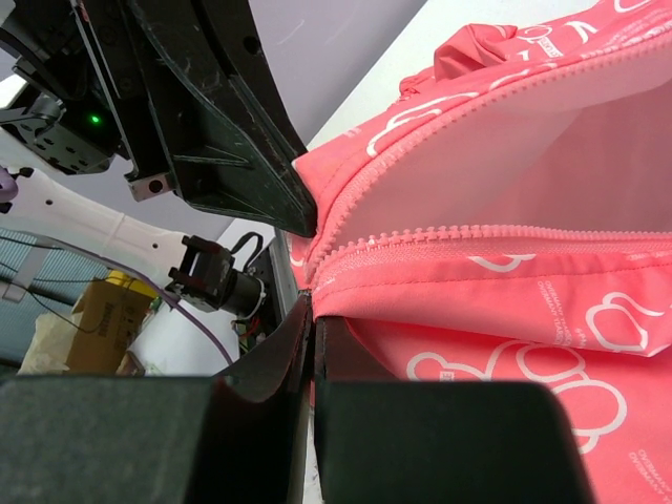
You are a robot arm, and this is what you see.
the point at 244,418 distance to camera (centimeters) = 4
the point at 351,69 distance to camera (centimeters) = 76
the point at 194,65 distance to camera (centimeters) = 16
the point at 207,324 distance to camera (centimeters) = 74
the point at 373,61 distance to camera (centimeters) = 76
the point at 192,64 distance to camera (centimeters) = 16
